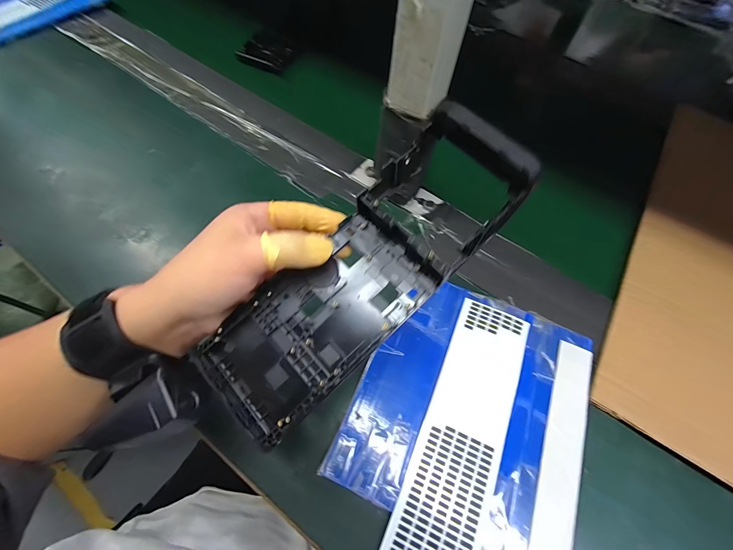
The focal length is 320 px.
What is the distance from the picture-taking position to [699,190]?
0.57 metres

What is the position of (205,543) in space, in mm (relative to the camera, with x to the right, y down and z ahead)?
(-150, 250, 295)

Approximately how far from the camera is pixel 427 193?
390mm

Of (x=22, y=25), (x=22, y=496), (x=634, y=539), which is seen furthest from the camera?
(x=22, y=25)

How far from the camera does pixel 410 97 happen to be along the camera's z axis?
0.27 meters

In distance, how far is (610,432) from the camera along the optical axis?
27.4cm

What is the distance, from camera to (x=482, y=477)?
0.816 ft

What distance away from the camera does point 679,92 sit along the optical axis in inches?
27.51

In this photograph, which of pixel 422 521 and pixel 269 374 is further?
pixel 422 521

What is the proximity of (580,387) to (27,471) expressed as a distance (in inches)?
16.88

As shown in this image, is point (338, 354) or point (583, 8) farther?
point (583, 8)

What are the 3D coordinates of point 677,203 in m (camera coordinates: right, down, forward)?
(0.583, -0.135, 0.593)

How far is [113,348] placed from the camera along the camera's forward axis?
0.586 feet

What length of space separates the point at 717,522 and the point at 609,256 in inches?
10.57

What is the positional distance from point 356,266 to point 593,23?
158.3 cm

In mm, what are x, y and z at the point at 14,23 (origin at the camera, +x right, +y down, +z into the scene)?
(-594, -423, 534)

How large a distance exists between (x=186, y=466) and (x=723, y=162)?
3.223ft

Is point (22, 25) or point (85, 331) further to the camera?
point (22, 25)

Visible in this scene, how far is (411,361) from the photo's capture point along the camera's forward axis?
0.29 metres

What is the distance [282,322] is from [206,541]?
0.26 metres

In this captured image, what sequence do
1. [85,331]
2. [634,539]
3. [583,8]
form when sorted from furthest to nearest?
1. [583,8]
2. [634,539]
3. [85,331]

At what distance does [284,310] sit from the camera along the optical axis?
0.20 m

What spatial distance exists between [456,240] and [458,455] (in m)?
0.21
